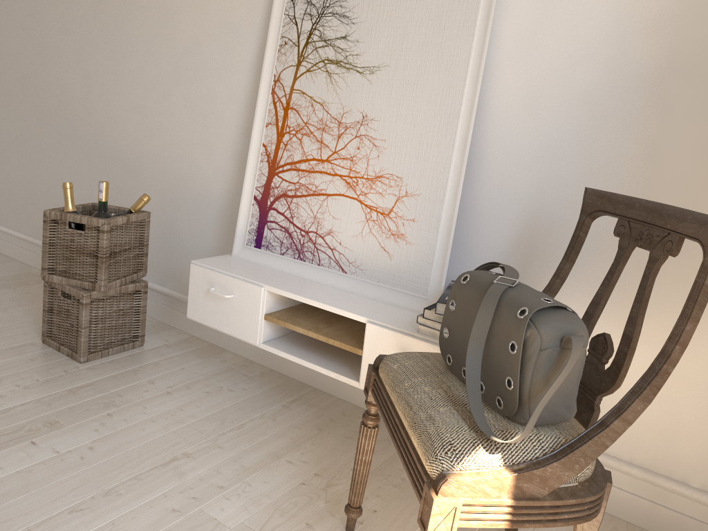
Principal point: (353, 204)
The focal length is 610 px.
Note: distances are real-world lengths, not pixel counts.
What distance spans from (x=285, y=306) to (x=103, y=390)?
680 millimetres

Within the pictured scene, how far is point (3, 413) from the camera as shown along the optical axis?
6.05ft

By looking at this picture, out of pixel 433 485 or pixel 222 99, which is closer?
pixel 433 485

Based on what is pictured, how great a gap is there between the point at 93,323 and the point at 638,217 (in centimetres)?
189

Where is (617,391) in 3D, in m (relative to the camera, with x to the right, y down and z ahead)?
(0.72, 0.51, 1.65)

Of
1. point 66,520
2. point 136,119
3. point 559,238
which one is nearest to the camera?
point 66,520

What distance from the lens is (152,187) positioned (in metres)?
2.74

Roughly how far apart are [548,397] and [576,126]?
0.90 meters

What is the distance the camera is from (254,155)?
2.22 m

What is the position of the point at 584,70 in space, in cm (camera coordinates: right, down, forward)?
(63, -36, 166)

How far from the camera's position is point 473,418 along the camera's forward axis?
110cm

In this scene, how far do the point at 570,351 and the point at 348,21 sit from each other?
4.43ft

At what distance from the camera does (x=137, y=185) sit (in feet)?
9.20

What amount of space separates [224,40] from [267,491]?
1.66m

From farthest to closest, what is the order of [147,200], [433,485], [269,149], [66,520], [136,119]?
[136,119], [147,200], [269,149], [66,520], [433,485]

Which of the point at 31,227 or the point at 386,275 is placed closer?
the point at 386,275

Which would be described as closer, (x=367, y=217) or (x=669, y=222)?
(x=669, y=222)

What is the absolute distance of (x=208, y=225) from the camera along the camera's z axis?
255cm

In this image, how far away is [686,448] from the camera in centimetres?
157

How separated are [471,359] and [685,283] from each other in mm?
749

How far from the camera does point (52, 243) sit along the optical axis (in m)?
2.27

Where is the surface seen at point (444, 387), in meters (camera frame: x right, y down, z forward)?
(0.18, 0.37, 1.22)

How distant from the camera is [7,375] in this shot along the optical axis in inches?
82.1
